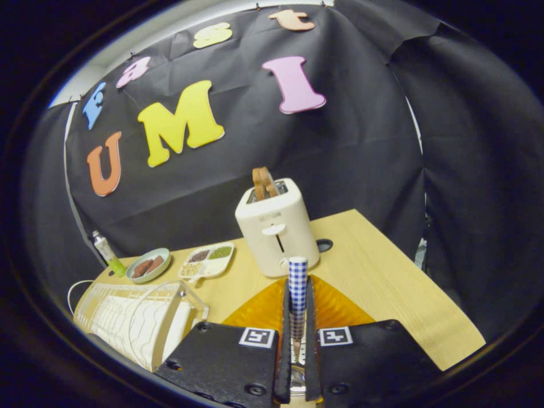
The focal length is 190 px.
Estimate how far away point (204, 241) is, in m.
0.644
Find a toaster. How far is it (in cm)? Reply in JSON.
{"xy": [272, 218], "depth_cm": 29.6}
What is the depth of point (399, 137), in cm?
58.8
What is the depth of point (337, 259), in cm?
36.9
